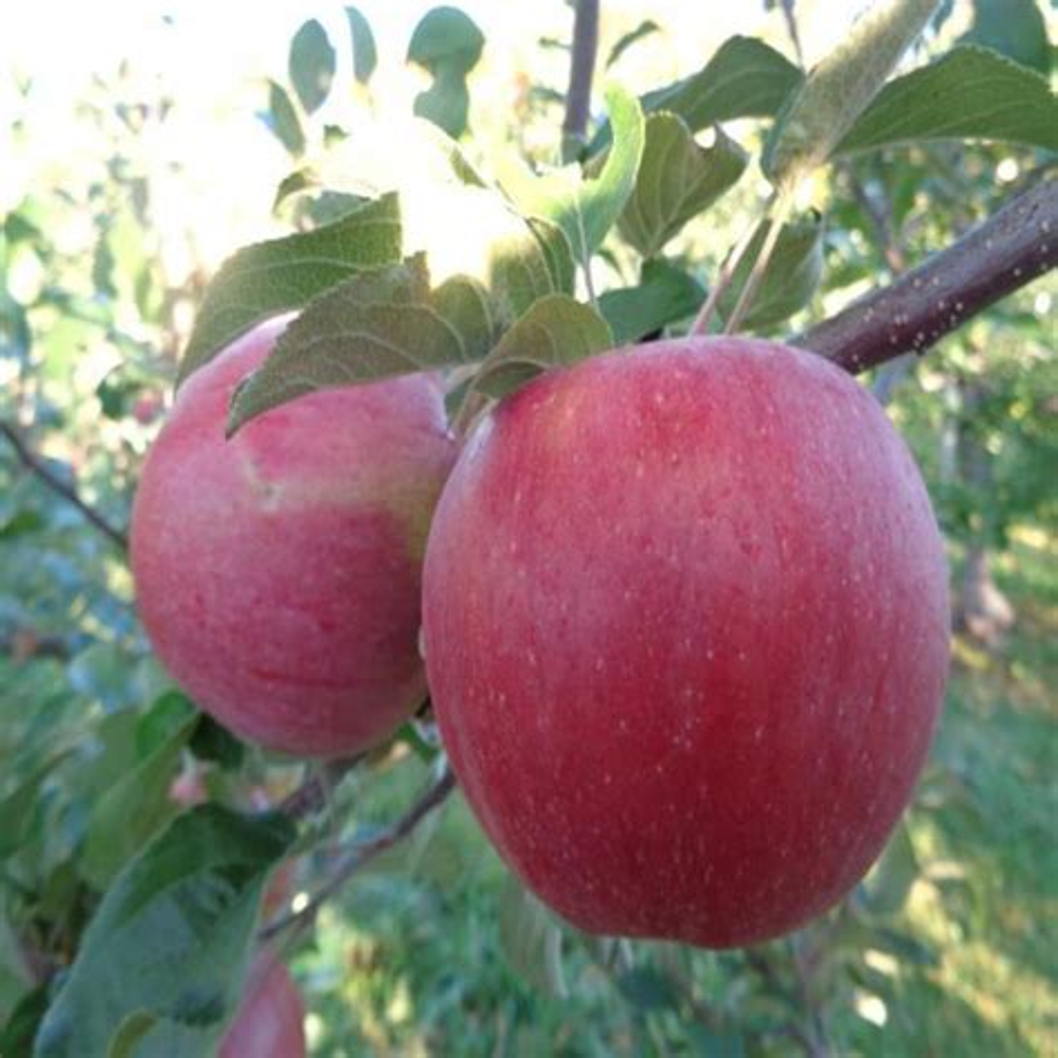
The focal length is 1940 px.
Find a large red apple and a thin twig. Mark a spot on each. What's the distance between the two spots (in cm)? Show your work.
Large red apple: pixel (688, 635), depth ≈ 26.6 cm
Thin twig: pixel (364, 855), depth ≈ 42.2 cm
Gap in the image plane ≈ 8.1 cm
Depth gap = 42.2 - 26.6 = 15.6 cm
Straight-line distance = √(gap in the image plane² + depth gap²) = √(8.1² + 15.6²) = 17.6 cm
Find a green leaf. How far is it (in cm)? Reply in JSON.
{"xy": [353, 340], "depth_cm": 27.6}
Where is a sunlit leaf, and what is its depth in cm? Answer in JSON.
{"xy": [291, 275], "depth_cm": 28.9}
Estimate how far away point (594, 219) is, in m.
0.292
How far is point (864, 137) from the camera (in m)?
0.305
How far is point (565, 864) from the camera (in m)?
0.284
